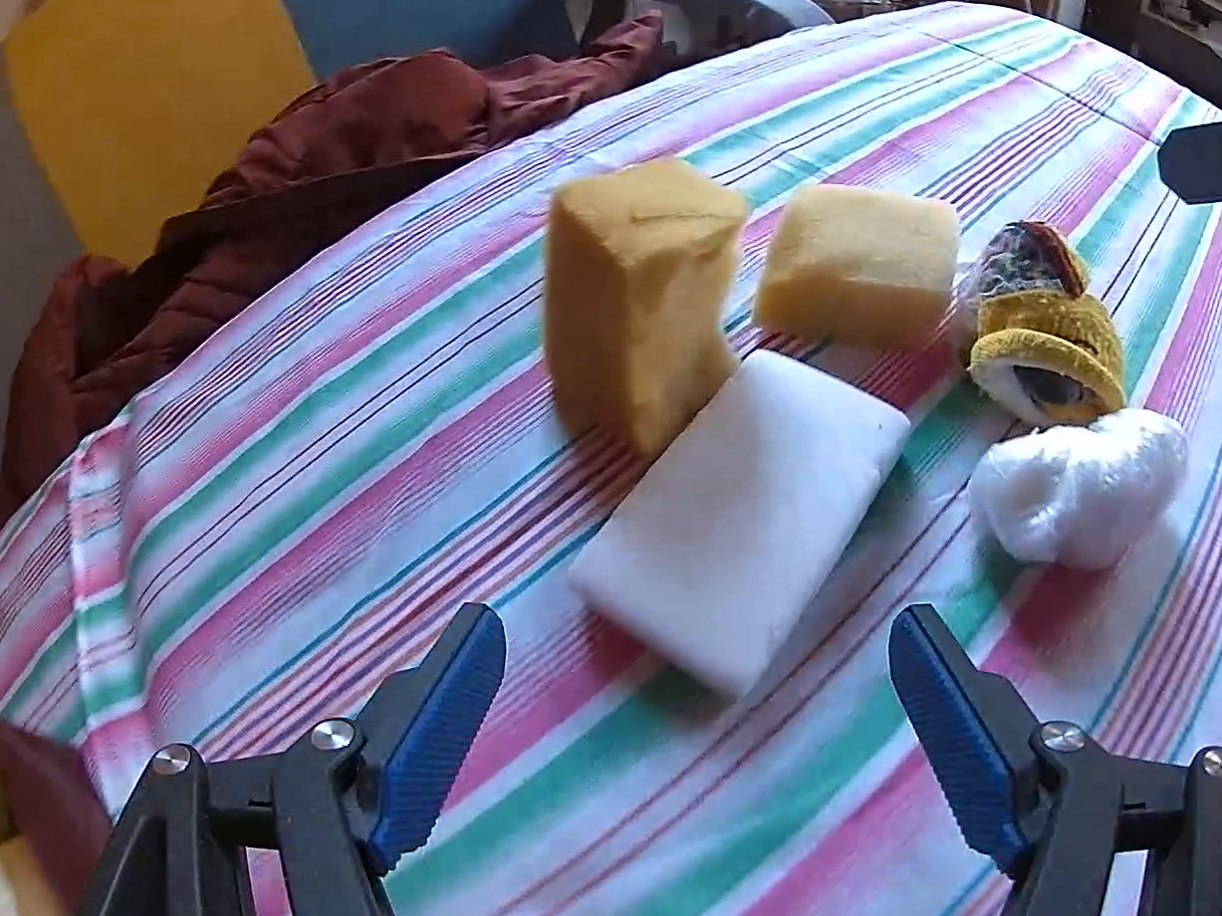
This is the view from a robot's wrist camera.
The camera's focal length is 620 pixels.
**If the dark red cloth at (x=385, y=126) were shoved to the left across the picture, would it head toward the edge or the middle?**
The edge

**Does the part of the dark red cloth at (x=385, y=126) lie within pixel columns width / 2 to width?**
No

